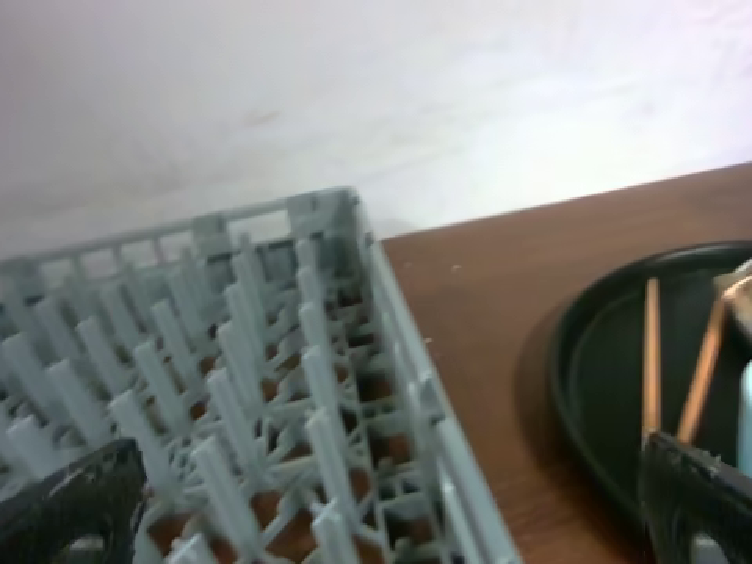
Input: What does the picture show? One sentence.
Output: A grey plastic rack with upright pegs stands on a brown wooden surface beside a round black tray holding thin brown sticks, with a white wall behind.
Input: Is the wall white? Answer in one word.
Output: Yes
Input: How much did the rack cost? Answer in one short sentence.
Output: I can't tell its price from the photo.
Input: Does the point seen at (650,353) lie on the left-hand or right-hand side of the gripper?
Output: right
